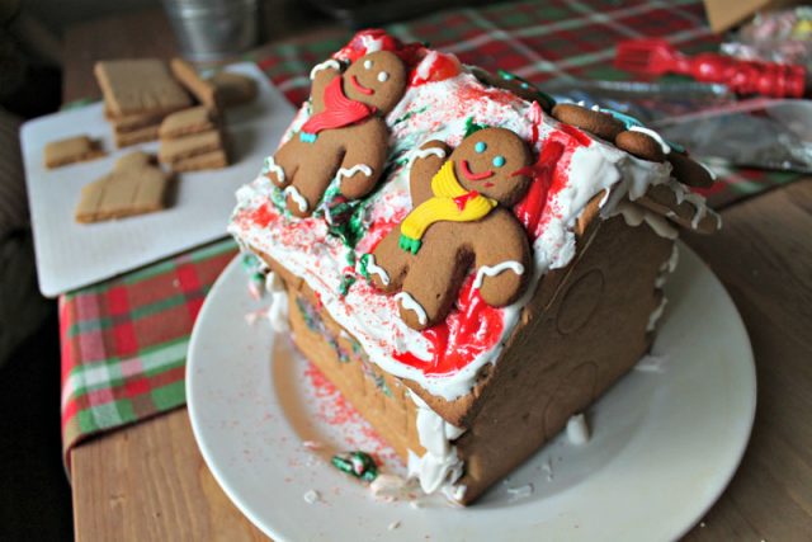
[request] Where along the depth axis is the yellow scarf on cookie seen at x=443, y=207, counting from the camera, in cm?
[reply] Looks like 44.1 centimeters.
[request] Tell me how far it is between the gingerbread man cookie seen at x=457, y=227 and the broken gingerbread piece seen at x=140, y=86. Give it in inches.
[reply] Roughly 15.1 inches in a straight line.
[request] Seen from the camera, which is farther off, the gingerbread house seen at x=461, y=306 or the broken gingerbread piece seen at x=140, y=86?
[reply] I'd go with the broken gingerbread piece.
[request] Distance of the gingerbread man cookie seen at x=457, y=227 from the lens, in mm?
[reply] The depth is 437 millimeters.
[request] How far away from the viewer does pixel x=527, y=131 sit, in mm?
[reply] That's 449 millimeters.
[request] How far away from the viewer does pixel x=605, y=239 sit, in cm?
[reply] About 46.6 centimeters.
